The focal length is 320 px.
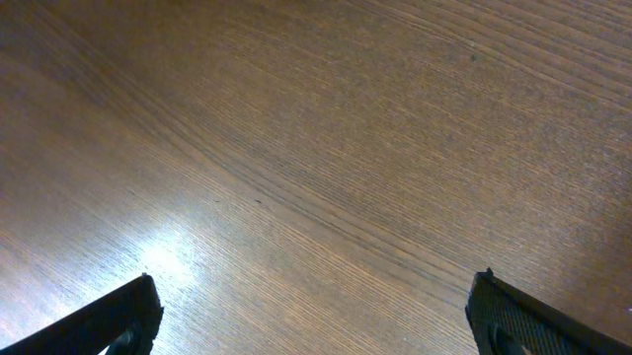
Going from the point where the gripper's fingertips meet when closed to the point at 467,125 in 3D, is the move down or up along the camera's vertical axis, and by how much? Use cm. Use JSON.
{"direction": "up", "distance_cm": 7.1}

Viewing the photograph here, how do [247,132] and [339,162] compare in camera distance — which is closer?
[339,162]

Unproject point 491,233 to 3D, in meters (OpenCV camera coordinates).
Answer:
(0.122, 0.038, 0.222)

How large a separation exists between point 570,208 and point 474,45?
127 mm

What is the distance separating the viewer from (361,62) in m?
0.24

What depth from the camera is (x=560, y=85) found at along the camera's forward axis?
0.683 ft

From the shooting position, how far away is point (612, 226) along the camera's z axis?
20.3 centimetres

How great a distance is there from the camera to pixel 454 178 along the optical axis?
228mm

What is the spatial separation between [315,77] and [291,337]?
0.21 meters

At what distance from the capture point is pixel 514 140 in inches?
8.52

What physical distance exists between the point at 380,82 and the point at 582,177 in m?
0.15

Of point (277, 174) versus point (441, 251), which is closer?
point (441, 251)

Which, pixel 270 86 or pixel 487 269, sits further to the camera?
pixel 270 86

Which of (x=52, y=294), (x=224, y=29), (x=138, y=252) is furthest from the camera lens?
(x=52, y=294)

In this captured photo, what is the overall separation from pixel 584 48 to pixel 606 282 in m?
0.15

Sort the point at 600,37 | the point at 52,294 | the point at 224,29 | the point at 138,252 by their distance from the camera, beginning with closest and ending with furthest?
1. the point at 600,37
2. the point at 224,29
3. the point at 138,252
4. the point at 52,294

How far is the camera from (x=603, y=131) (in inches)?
7.98

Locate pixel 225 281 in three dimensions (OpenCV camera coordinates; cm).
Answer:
(-8.0, 9.1, 28.2)

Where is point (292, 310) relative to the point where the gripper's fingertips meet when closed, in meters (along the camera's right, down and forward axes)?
(-0.019, 0.076, 0.171)

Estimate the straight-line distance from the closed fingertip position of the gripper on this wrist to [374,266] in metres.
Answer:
0.16

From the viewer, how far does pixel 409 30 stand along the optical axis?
9.16 inches

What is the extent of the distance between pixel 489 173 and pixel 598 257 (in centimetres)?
8.5

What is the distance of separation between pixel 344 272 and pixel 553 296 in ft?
0.47

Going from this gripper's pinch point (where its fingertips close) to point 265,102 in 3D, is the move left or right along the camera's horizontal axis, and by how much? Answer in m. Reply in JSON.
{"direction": "left", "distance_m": 0.042}

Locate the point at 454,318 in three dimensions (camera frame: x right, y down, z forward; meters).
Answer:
(0.100, 0.102, 0.231)

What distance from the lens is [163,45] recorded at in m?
0.29

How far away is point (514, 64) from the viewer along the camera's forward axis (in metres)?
0.21
